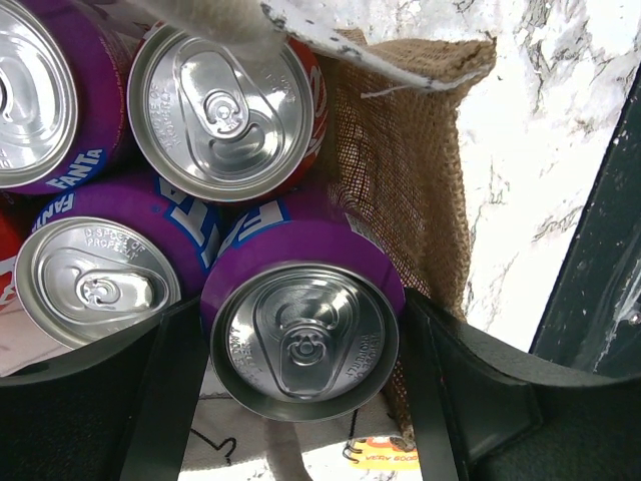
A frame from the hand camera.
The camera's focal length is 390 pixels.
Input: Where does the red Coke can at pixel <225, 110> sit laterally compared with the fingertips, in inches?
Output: 0.8 inches left, roughly.
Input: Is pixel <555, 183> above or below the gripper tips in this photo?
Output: Pixel <555, 183> appears above the gripper tips in the photo.
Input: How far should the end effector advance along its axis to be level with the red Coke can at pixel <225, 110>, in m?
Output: That'd be 0.022 metres.
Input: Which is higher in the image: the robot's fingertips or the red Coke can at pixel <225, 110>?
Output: In the image, the red Coke can at pixel <225, 110> appears higher than the robot's fingertips.
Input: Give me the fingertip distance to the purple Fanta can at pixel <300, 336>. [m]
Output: I'd put it at 0.037 metres.
